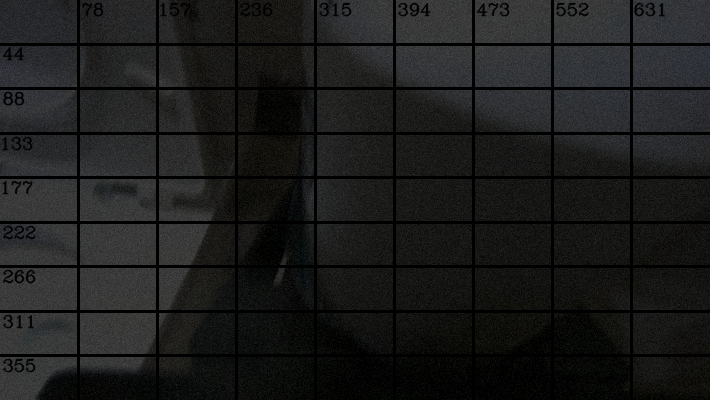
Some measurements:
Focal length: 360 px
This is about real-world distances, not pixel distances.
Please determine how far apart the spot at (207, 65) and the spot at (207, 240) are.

0.228 m

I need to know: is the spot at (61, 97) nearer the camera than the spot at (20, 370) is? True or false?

true

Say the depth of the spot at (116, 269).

0.424 m

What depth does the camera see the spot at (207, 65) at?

0.376 m

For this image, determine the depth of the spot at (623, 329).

0.529 m

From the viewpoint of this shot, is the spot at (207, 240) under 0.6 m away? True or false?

true

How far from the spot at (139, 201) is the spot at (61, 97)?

0.148 m

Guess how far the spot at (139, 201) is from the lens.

0.457 m

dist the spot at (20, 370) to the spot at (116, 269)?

0.216 m

